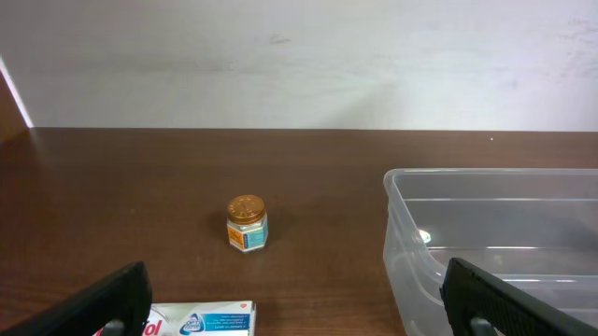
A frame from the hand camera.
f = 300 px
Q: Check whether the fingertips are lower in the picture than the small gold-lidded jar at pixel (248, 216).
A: yes
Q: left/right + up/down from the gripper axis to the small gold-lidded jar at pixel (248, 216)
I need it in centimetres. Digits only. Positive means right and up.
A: [-5.5, -11.2]
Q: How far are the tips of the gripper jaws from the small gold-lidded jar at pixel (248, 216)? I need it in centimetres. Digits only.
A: 23.0
